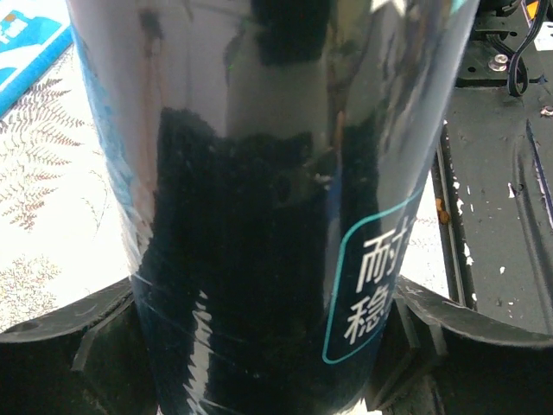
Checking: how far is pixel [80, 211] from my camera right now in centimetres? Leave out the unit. 27.9
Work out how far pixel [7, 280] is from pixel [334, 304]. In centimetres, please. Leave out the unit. 28.2
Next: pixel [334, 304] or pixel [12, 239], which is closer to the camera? pixel [334, 304]
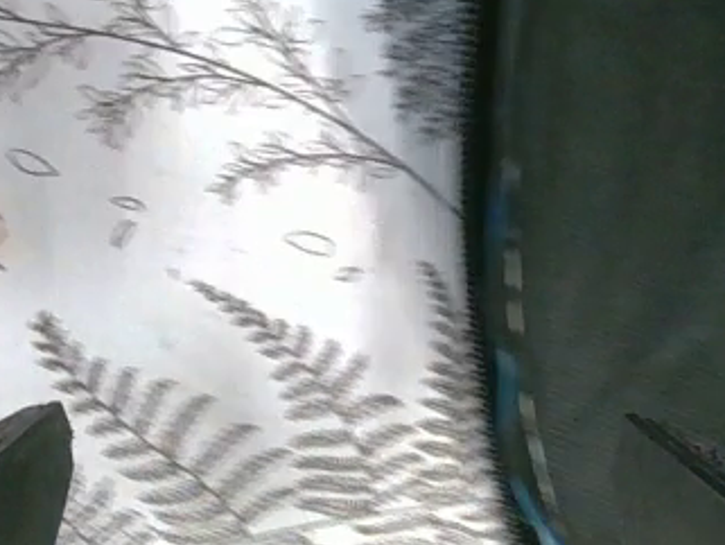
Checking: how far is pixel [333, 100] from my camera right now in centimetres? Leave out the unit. 18.2
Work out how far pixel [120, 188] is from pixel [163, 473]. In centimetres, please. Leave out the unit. 5.3
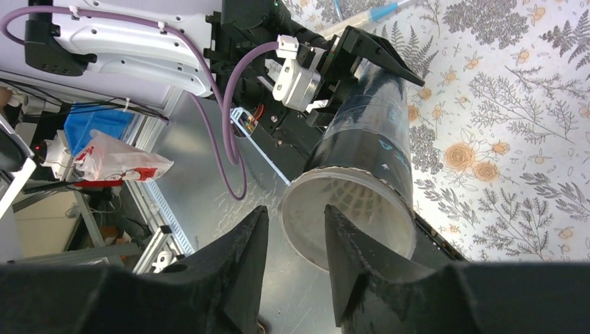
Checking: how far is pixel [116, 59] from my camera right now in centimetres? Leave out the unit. 44.0
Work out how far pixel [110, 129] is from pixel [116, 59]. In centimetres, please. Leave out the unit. 65.7
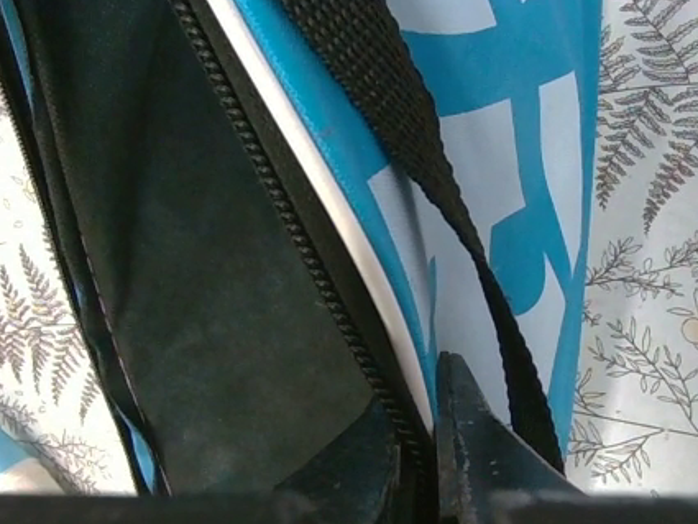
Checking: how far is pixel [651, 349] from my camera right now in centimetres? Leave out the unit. 25.0
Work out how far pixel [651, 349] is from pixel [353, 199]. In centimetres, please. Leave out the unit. 19.3
